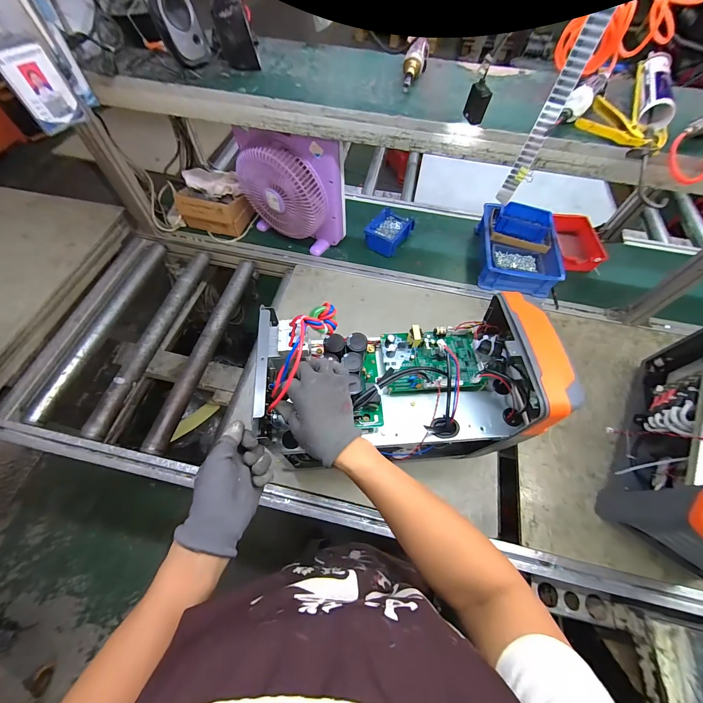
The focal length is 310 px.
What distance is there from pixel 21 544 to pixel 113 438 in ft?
2.65

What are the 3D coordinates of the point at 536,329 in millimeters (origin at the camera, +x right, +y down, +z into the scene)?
(277, -34, 460)

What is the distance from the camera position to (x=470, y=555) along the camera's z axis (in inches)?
11.81

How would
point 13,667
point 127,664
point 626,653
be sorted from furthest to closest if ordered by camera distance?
point 13,667
point 626,653
point 127,664

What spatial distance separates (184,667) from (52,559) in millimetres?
1669

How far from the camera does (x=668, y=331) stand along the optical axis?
859mm

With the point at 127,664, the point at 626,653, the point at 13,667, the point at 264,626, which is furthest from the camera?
the point at 13,667

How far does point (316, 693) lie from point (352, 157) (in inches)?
69.76

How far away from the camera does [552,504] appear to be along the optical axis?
641 mm

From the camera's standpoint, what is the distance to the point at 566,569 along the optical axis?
595 mm

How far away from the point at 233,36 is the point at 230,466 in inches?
32.23

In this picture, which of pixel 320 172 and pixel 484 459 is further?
pixel 320 172

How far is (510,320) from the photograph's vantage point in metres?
0.45

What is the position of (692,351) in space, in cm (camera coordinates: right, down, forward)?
(76.6, 0.0, 68.9)

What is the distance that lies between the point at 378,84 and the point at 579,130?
1.339 ft

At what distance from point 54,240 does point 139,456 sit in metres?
0.69

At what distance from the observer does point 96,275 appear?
0.92 m

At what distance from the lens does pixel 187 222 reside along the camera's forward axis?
0.97m

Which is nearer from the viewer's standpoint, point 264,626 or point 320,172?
point 264,626

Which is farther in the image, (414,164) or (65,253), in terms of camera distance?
(414,164)

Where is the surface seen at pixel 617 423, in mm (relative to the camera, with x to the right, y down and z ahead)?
(625, 169, 720)

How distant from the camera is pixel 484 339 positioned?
0.49 metres

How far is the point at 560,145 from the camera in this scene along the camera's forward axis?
568 millimetres
